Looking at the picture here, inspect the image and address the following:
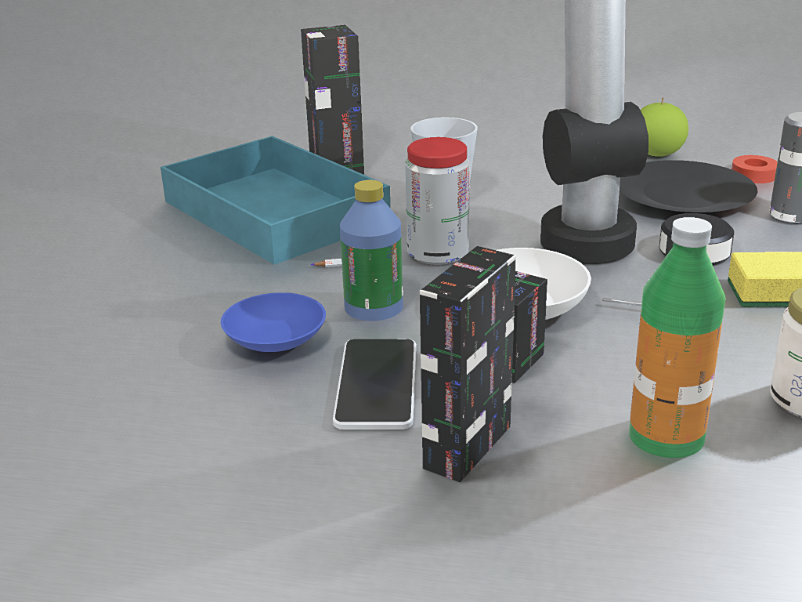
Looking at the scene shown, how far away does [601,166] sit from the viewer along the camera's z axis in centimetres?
116.2

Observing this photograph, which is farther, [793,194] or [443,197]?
[793,194]

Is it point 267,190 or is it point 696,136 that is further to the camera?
point 696,136

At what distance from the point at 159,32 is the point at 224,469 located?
1.661 meters

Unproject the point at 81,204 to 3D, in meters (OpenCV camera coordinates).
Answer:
(-0.446, -0.134, 1.410)

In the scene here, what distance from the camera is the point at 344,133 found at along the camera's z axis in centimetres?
143.6

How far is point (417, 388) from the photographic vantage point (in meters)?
0.981

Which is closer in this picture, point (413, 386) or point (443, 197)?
point (413, 386)

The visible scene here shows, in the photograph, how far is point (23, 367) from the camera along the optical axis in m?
1.033

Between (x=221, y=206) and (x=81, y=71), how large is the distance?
908 millimetres

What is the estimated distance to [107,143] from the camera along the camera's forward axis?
5.373ft

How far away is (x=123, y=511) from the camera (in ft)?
2.723

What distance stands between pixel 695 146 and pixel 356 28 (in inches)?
38.97

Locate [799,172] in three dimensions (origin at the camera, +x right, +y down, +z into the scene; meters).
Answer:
(0.497, -0.161, 1.259)

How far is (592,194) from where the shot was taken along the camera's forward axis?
46.78 inches

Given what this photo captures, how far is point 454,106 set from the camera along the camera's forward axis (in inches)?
69.47

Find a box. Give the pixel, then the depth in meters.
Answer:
(467, 360), 0.804 meters

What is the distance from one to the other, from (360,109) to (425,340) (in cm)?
69.6
